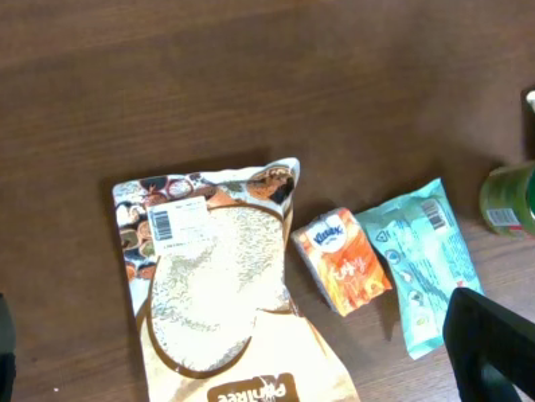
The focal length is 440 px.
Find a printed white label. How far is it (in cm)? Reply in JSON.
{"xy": [179, 219], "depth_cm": 35.7}
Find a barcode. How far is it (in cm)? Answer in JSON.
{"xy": [433, 211], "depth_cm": 35.9}
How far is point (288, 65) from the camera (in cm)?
40.3
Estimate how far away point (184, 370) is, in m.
0.339
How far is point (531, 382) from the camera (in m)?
0.069
